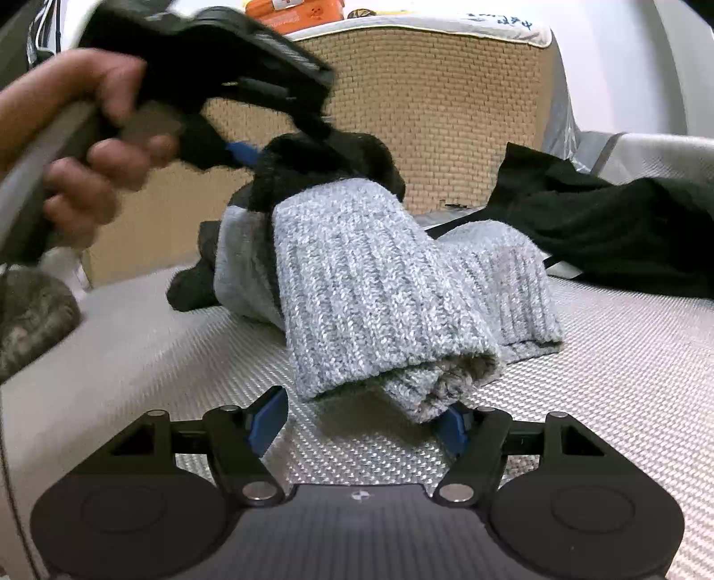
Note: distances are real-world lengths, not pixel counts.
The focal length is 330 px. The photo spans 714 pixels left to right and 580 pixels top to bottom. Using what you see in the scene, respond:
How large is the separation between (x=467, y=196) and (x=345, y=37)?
0.362 meters

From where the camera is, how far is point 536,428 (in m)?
0.092

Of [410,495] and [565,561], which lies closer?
[565,561]

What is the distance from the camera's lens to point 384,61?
1.468 ft

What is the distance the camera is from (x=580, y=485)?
5.5 centimetres

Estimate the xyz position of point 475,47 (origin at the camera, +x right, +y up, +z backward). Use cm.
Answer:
(20.5, 47.3, -41.1)

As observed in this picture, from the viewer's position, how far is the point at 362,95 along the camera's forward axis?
18.85 inches

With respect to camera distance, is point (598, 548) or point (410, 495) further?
point (410, 495)

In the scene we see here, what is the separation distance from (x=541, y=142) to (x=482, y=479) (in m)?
0.618

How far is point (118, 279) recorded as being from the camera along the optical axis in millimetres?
625

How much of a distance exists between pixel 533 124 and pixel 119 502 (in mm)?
668

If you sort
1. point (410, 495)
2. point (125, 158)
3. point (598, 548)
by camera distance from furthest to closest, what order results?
point (125, 158), point (410, 495), point (598, 548)

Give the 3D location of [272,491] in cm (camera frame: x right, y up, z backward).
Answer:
(-1.7, -3.5, -6.1)

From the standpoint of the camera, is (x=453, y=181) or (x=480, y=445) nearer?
(x=480, y=445)

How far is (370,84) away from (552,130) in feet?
1.094

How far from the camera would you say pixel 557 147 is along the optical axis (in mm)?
471

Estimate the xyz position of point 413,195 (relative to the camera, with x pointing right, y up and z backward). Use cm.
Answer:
(9.7, 21.4, -54.5)

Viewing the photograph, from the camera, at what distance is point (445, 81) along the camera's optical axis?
1.485 feet

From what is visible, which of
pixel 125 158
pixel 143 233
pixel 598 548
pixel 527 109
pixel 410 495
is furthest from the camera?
pixel 143 233

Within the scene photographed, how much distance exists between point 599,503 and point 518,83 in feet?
2.090

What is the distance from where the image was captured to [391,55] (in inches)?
17.38

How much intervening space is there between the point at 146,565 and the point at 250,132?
2.075 feet

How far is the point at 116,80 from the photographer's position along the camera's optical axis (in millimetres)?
95
